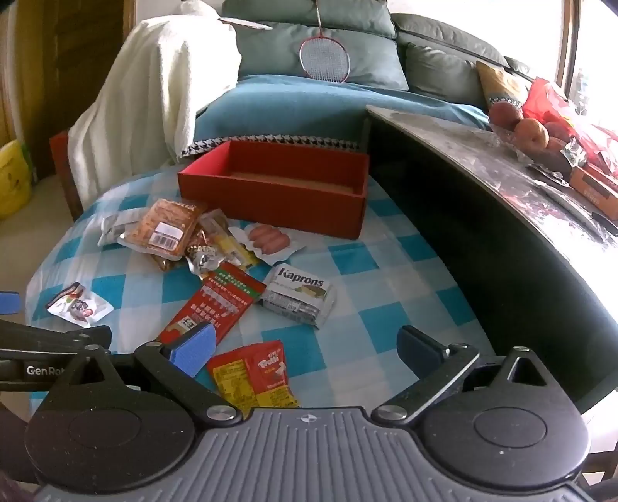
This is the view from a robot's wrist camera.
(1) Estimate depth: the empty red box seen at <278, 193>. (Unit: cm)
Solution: Maybe 38.7 cm.
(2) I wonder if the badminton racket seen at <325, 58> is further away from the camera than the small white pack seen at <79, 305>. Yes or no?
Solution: yes
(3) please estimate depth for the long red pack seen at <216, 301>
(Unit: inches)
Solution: Depth: 11.8 in.
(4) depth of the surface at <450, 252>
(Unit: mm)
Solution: That's 367 mm.
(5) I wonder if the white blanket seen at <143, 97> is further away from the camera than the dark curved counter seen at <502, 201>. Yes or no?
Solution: yes
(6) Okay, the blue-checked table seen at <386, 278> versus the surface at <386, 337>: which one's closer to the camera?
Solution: The surface at <386, 337> is in front.
